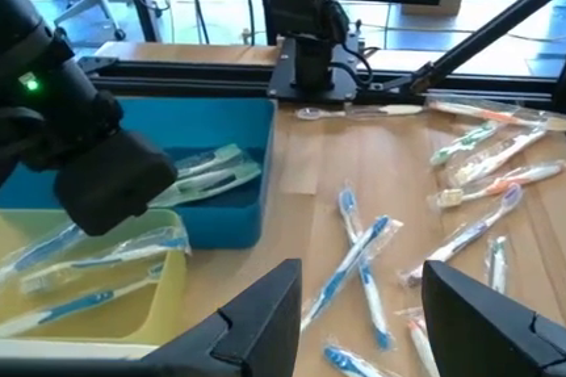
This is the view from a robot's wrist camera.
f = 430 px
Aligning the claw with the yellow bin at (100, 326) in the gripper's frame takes 0.21 m left and 0.17 m down.
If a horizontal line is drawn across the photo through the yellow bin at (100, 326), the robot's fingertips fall above it.
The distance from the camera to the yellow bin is 0.37 m.
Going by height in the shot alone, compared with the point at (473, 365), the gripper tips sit higher.
